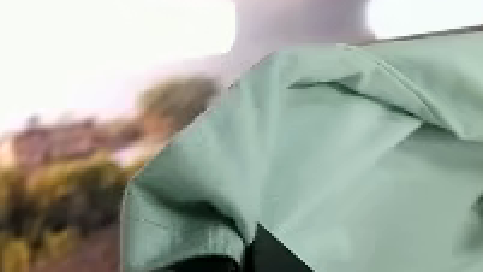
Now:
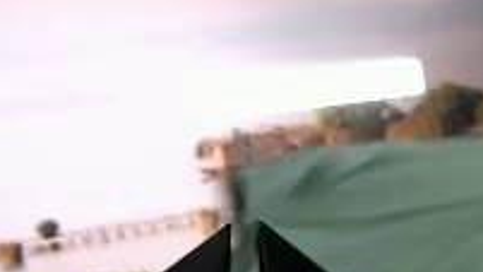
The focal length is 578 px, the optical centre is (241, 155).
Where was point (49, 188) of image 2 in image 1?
out of view
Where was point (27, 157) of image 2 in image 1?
out of view
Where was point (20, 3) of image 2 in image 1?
out of view
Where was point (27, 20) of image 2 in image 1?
out of view
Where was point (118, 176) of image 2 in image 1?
out of view
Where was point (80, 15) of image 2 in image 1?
out of view
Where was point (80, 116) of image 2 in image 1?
out of view
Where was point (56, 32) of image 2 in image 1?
out of view
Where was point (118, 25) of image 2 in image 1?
out of view
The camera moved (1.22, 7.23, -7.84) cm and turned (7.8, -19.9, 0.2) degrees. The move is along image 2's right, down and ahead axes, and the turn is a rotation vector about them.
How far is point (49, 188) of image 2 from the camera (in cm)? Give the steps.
Match in image 1: out of view, so can't triangulate
Estimated depth ~ 36.6 cm
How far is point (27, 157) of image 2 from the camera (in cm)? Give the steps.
Match in image 1: out of view, so can't triangulate
Estimated depth ~ 36.4 cm
